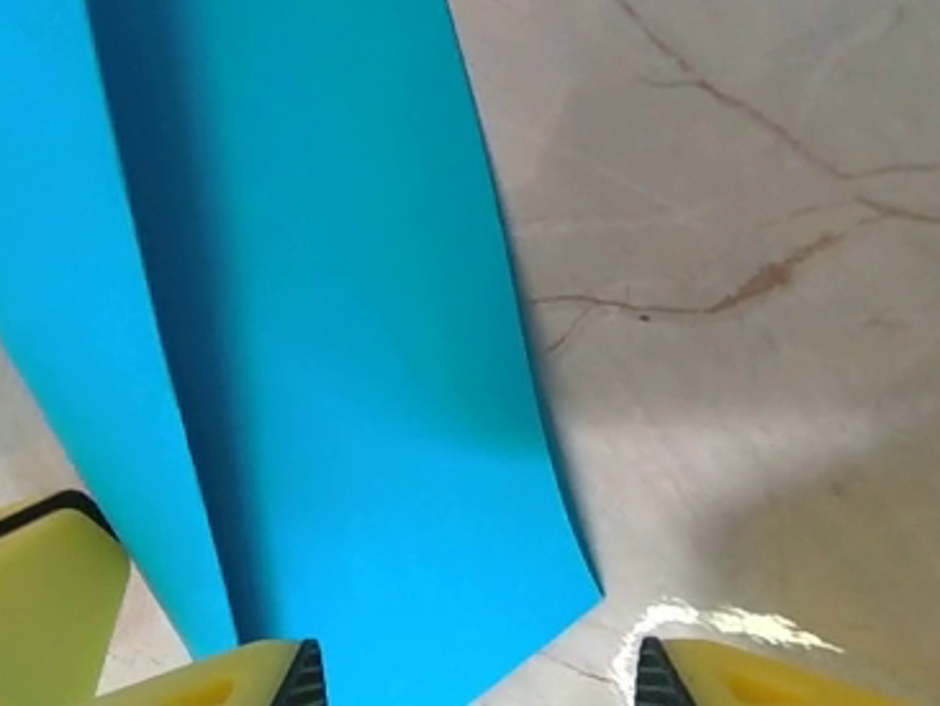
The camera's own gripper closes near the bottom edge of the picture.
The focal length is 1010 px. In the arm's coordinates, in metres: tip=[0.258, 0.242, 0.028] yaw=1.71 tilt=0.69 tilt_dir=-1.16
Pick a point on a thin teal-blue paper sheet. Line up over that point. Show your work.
Thin teal-blue paper sheet: at (301, 152)
Spot straight below the gripper: (588, 565)
Error right in the image ≈ -0.032 m
Error up in the image ≈ 0.039 m
Image right, in the arm's axes = (cos(yaw), sin(yaw)) = (cos(1.71), sin(1.71)) = (-0.139, 0.990)
Image up, in the arm's axes = (-sin(yaw), cos(yaw)) = (-0.990, -0.139)
Move = error right × image right + error up × image up = -0.032 × (-0.139, 0.990) + 0.039 × (-0.990, -0.139) = (-0.034, -0.037) m
Target = tip + move = (0.258, 0.242) + (-0.034, -0.037) = (0.224, 0.205) m
Length of the move = √((-0.034)² + (-0.037)²) = 0.050 m
Lined up to begin with (within 0.02 m)? 0.050 ≥ 0.02, so no
